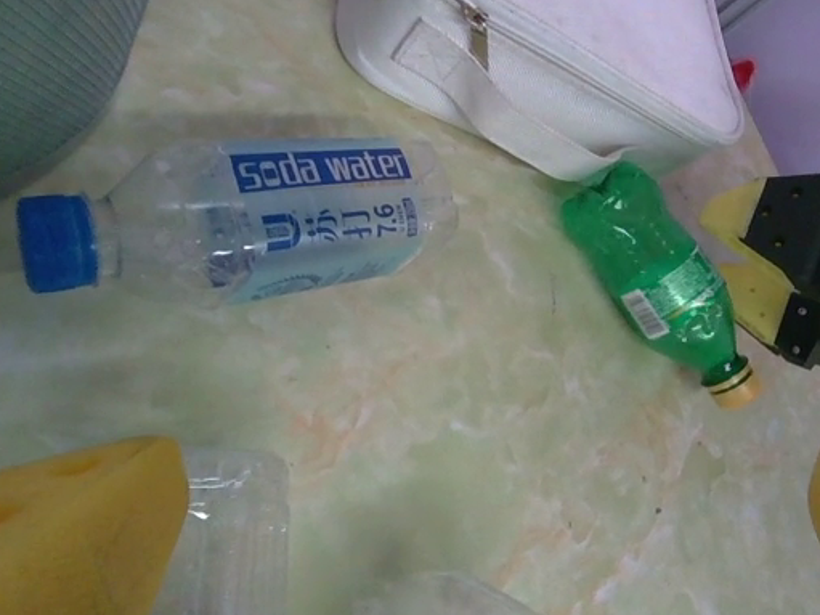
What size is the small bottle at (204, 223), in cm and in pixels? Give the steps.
Real size ≈ 16.0 cm
Endpoints: (20, 230), (456, 214)
Size in pixels = √((456 - 20)² + (230 - 214)²) = 436 px
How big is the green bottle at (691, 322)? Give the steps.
Real size ≈ 16.6 cm
Endpoints: (594, 183), (747, 402)
Size in pixels = √((747 - 594)² + (402 - 183)²) = 267 px
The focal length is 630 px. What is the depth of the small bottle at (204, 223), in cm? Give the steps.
Depth = focal length · real size / size in pixels = 630 · 16.0 / 436 = 23.1 cm
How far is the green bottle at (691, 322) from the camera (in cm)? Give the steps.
Depth = focal length · real size / size in pixels = 630 · 16.6 / 267 = 39.2 cm
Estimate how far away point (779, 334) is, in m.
0.397
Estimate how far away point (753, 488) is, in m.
0.405
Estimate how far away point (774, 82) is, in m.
0.715
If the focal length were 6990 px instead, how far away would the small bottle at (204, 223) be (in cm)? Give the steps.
Depth = focal length · real size / size in pixels = 6990 · 16.0 / 436 = 256.5 cm
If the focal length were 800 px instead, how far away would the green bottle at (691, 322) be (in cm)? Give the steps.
Depth = focal length · real size / size in pixels = 800 · 16.6 / 267 = 49.7 cm
